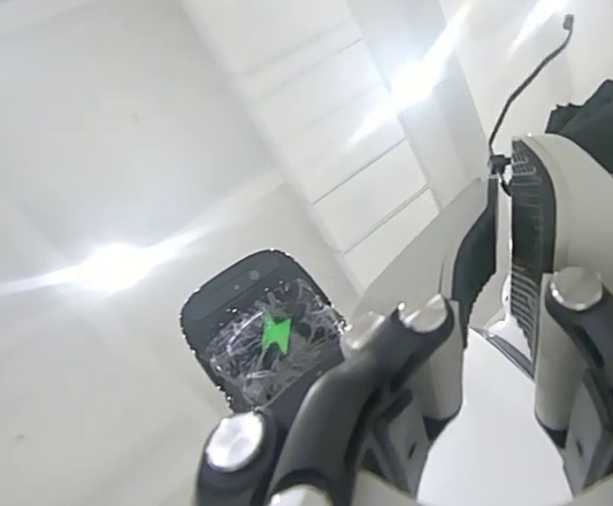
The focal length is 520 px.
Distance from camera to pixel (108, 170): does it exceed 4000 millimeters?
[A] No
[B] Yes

A

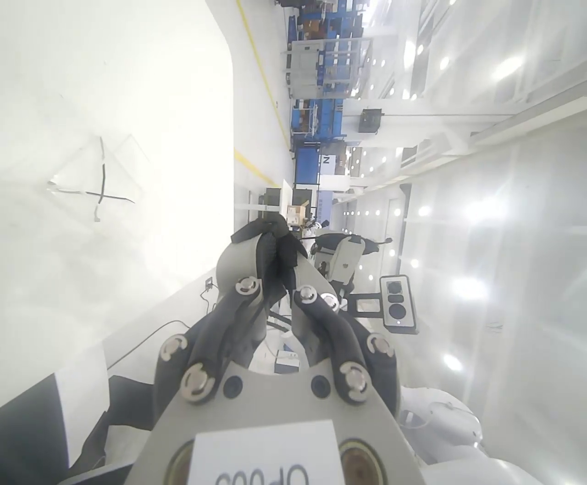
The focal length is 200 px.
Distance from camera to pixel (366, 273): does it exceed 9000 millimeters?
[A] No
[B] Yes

A

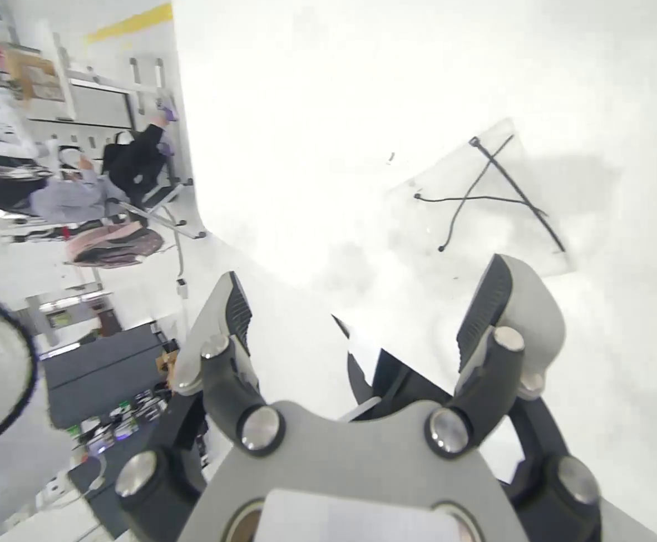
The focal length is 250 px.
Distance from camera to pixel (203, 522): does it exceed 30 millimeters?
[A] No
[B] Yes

B

